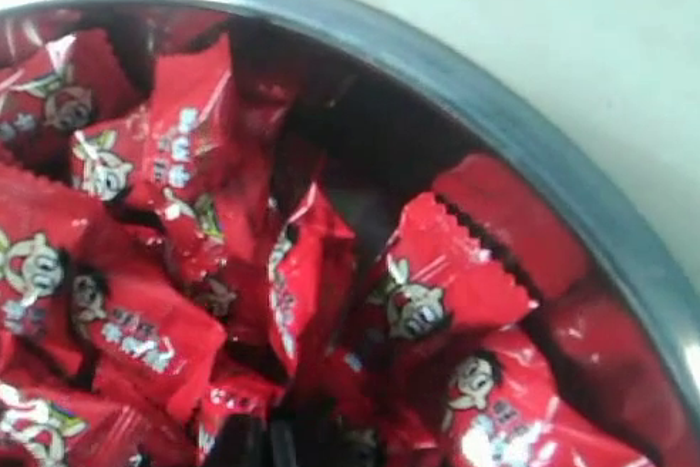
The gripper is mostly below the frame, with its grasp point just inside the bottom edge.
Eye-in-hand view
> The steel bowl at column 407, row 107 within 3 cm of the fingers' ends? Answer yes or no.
no
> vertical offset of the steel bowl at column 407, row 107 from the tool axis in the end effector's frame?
up: 5.8 cm
